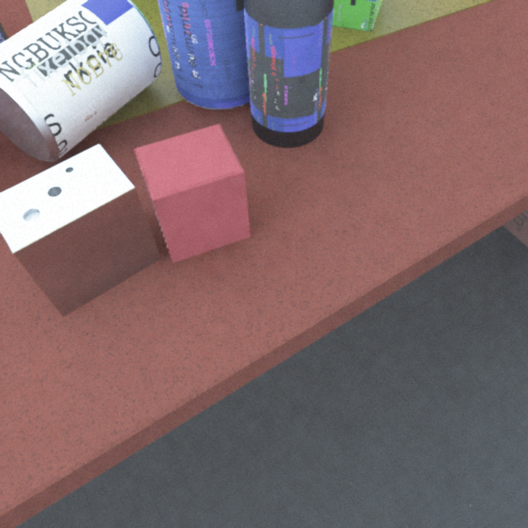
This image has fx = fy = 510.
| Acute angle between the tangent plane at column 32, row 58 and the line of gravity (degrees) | 68 |
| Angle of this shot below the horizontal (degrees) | 57 |
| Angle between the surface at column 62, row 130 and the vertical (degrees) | 1 |
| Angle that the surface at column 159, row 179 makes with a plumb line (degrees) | 90 |
